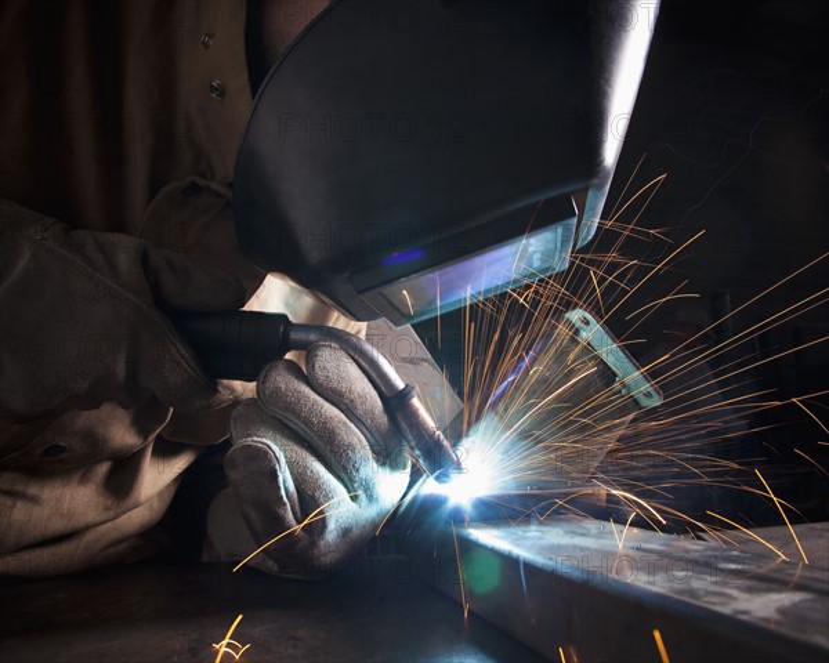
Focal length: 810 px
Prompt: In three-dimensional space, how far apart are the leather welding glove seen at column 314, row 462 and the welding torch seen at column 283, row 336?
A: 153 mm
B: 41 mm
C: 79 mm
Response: C

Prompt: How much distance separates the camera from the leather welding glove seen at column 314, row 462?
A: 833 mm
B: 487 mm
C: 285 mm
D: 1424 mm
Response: B

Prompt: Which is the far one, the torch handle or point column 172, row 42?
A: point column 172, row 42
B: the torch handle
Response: A

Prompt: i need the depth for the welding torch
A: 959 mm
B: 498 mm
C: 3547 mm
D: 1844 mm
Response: B

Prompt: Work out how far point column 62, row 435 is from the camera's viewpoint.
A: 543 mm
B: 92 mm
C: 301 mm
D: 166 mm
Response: A

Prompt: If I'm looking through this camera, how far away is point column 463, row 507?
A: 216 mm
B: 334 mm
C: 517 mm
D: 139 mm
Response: C

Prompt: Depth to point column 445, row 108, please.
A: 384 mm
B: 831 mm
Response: A

